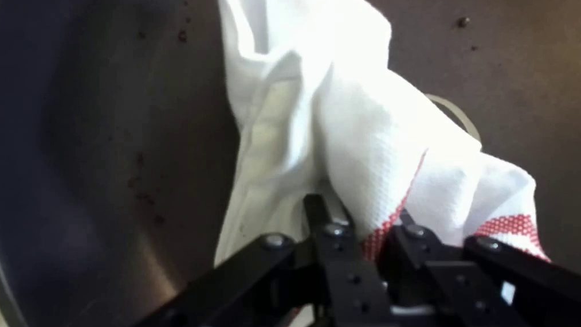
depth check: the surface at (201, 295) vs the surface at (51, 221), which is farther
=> the surface at (51, 221)
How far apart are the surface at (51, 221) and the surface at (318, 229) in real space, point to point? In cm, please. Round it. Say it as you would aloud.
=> ten centimetres
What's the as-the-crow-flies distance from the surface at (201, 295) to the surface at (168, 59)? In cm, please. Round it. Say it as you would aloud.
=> eleven centimetres
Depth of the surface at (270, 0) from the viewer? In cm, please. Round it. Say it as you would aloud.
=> fourteen centimetres
